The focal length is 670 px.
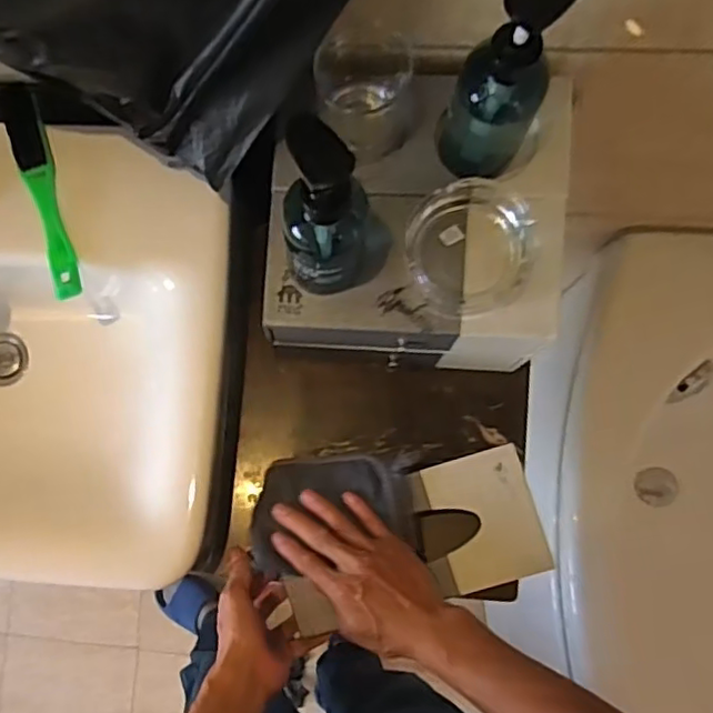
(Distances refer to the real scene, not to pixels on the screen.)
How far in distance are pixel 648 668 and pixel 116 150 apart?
1481 mm

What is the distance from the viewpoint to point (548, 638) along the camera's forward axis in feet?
2.900

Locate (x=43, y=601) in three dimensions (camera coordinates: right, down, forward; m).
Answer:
(-0.680, 0.528, 1.307)

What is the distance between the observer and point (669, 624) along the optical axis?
1.471 metres

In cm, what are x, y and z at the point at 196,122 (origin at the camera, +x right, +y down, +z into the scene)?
(-14.0, -19.2, 59.0)

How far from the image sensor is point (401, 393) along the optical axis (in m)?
0.720

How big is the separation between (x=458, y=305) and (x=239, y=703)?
0.378m

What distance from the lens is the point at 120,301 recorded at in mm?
713

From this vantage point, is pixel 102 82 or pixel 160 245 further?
pixel 160 245

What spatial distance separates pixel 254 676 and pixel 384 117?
0.485 m

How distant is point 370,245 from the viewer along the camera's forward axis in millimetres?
614

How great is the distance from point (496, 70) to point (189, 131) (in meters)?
0.250

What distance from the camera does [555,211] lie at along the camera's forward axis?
2.011 ft

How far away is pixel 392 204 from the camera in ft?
2.041

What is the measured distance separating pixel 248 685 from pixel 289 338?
31.6cm

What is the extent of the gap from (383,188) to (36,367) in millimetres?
428

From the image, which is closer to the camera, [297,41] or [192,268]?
[297,41]

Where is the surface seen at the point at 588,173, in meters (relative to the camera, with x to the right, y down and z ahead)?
(0.256, -0.199, 0.864)

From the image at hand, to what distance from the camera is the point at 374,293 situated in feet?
1.999

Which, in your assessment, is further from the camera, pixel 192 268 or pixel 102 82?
pixel 192 268

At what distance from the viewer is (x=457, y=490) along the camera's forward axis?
0.632m
